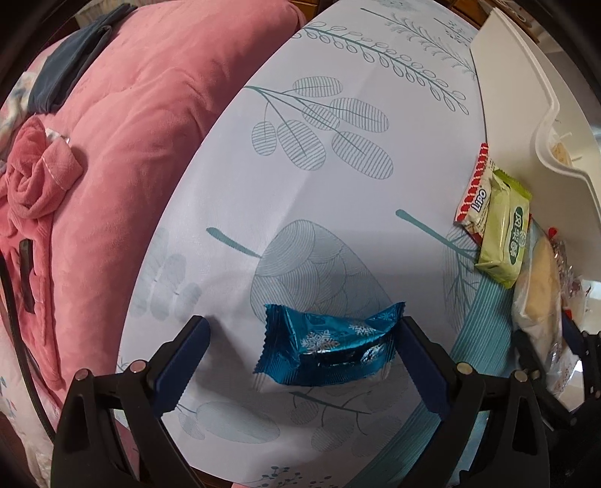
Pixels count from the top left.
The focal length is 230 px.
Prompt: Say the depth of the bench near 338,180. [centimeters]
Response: About 12.1 cm.

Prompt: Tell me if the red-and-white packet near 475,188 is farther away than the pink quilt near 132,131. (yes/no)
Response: No.

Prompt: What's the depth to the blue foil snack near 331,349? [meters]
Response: About 0.095 m.

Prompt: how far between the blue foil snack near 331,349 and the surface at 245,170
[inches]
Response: About 3.9 in.

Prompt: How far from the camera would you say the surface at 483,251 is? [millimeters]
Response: About 112 mm.

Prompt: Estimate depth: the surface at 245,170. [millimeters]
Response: About 117 mm.

